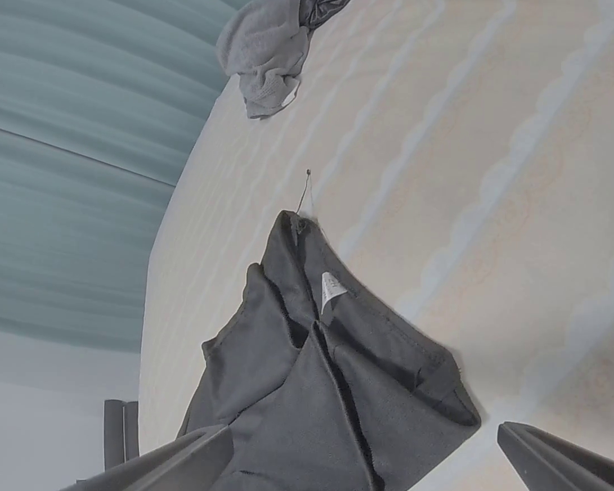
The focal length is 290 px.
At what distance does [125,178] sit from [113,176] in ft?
0.223

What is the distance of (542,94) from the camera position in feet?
0.386

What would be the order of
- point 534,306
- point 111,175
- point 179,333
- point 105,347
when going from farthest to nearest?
point 105,347 → point 111,175 → point 179,333 → point 534,306

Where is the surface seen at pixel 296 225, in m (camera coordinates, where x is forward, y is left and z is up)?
(0.253, 0.009, 0.017)

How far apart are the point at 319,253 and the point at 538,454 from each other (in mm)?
192

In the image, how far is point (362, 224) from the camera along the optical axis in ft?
0.677

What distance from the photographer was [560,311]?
0.088 metres

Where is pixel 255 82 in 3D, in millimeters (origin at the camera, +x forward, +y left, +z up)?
(399, 79, 232)

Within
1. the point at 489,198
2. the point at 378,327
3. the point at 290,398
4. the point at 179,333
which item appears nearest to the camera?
the point at 489,198

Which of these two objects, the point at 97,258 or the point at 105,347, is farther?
the point at 105,347

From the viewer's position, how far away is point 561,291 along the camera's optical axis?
3.54 inches

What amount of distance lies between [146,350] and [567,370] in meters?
1.084

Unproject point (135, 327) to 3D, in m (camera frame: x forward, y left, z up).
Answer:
(2.215, 1.434, -0.623)

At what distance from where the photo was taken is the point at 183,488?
6.1 cm

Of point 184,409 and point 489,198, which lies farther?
point 184,409

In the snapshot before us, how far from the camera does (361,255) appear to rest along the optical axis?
19.8cm

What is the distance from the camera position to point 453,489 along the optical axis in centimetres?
9.7

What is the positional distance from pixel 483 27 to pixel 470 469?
0.909 feet

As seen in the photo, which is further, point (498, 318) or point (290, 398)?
point (290, 398)

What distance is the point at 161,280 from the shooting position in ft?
3.033

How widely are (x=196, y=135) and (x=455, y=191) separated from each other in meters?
1.674

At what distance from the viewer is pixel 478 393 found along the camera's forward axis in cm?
10.5

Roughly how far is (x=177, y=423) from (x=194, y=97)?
4.915 feet
